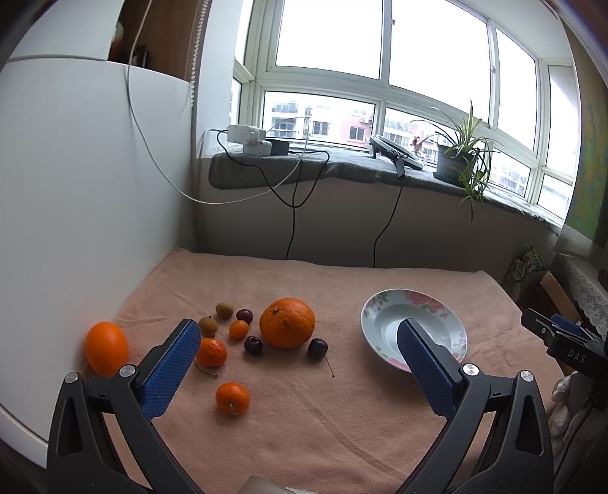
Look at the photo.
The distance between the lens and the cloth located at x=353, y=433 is 19 cm.
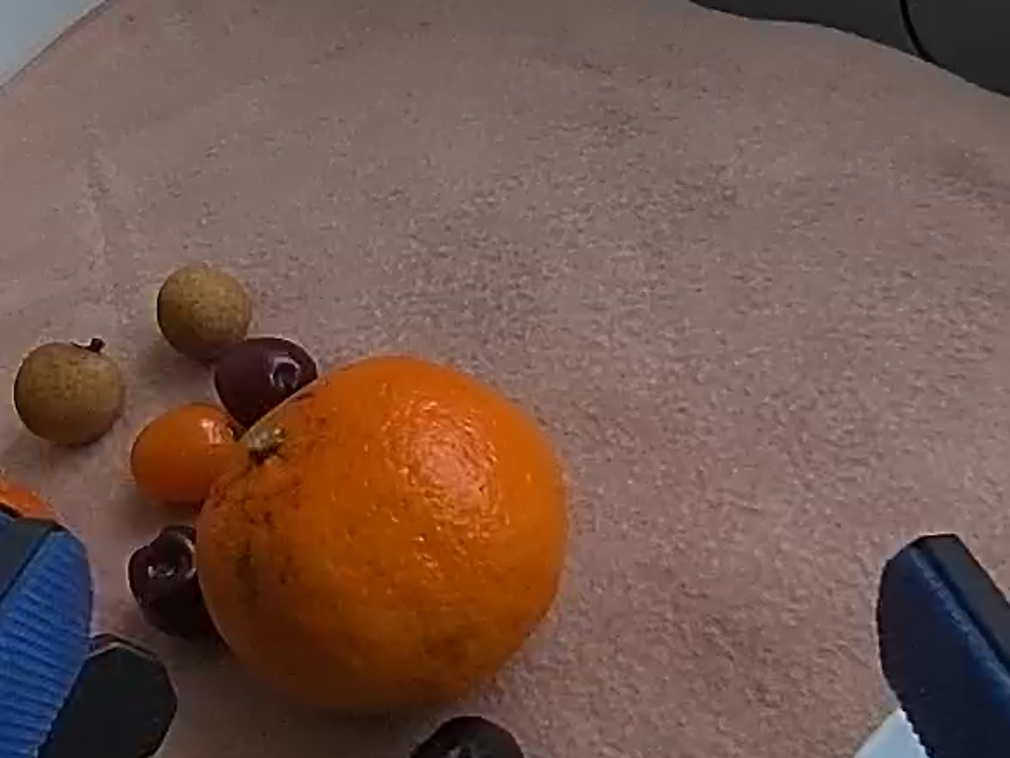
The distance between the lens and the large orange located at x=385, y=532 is 17 cm.
